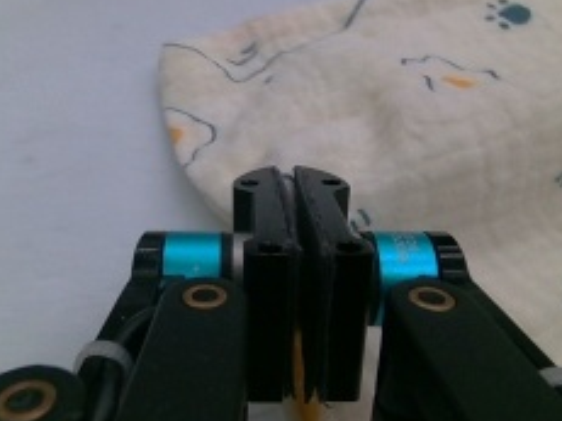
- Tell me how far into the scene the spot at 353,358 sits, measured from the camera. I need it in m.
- 0.081 m.
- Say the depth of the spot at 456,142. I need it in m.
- Estimated at 0.113 m.
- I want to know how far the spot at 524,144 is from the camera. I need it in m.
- Roughly 0.116 m.
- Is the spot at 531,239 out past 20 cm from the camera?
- No
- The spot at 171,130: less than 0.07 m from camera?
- No
